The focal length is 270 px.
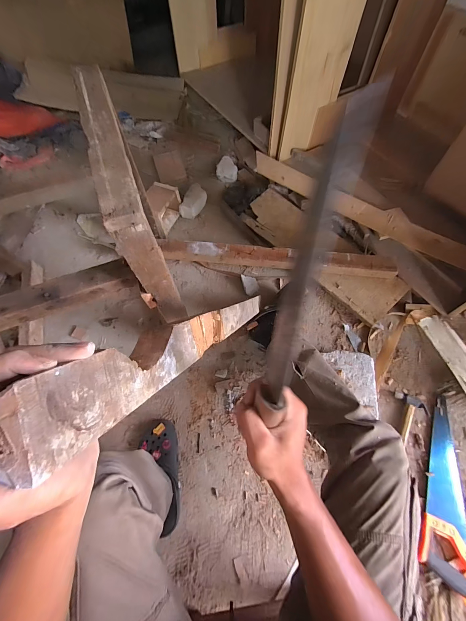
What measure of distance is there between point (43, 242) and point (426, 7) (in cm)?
171.9

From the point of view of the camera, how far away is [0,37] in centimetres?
147.7

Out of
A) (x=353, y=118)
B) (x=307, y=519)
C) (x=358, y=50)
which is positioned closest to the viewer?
(x=307, y=519)

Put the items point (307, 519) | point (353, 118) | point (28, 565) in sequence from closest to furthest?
point (28, 565) → point (307, 519) → point (353, 118)

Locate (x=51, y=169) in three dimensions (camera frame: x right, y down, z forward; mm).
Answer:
(-925, -716, 1367)

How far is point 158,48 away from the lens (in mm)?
1625

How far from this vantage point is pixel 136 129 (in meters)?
1.40

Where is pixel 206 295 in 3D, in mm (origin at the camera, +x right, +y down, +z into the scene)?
(-95, -56, 980)

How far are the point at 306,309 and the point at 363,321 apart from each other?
18.5cm

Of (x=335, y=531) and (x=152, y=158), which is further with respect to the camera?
(x=152, y=158)

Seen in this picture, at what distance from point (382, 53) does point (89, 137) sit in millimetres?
1275

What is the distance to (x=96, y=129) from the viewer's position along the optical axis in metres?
0.48

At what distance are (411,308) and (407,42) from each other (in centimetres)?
110.6

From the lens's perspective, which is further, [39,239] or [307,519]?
[39,239]

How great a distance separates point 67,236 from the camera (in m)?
1.11

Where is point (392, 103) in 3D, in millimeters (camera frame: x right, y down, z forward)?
(785, -1022, 1324)

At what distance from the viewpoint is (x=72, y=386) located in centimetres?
17.9

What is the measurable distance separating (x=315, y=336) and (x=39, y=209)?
124.8 centimetres

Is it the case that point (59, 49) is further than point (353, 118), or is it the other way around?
point (59, 49)

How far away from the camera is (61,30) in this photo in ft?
4.97

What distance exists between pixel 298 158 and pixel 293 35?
1.304 feet

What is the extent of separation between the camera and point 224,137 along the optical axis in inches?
52.95

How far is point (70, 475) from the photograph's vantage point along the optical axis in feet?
0.59
